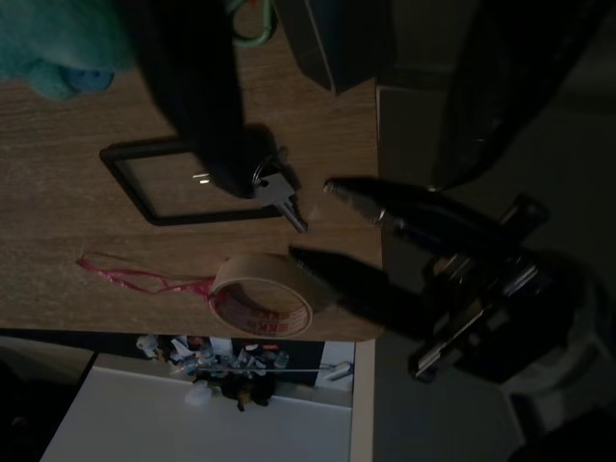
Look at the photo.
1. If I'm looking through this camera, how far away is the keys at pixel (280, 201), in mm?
246mm
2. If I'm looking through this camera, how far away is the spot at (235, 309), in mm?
341mm
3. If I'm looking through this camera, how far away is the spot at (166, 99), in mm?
69mm
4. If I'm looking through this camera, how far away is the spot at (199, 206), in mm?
265mm
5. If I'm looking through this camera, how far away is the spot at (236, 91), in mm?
74mm
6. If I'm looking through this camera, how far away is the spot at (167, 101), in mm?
69mm
